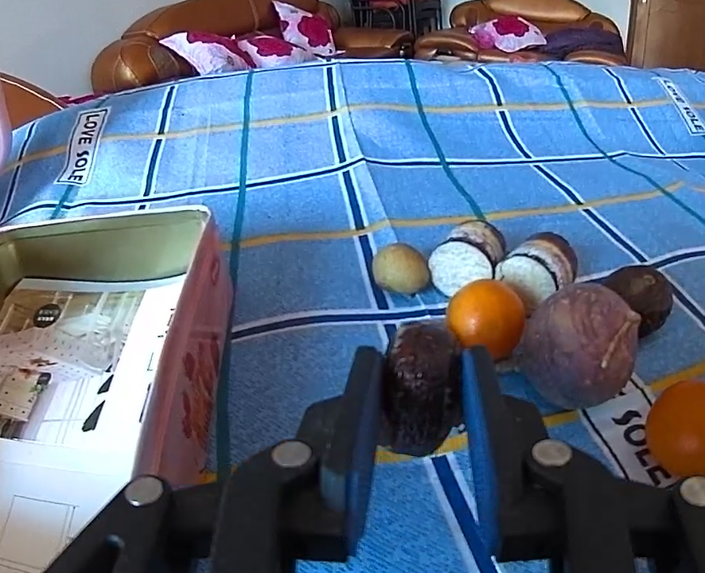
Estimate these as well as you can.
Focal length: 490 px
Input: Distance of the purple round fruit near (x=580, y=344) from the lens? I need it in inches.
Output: It's about 6.0 in away.
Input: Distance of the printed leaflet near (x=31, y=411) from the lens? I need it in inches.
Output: It's about 7.2 in away.
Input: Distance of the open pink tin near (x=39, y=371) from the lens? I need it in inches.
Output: It's about 8.1 in away.
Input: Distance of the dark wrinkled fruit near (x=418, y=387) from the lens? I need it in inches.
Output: It's about 4.5 in away.
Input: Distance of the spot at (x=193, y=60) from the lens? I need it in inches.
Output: It's about 81.3 in away.
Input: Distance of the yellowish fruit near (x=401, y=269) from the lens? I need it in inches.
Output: It's about 9.3 in away.
